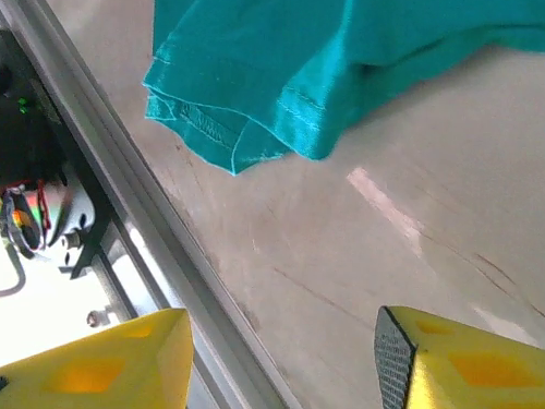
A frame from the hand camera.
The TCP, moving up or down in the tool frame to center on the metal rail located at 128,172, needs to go 3.3 centimeters down.
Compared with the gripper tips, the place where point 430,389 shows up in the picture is lower.
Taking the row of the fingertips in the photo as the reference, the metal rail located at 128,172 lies above it.
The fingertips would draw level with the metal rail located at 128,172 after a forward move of 14.0 centimeters.
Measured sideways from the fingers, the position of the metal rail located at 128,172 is 8.4 centimeters left.
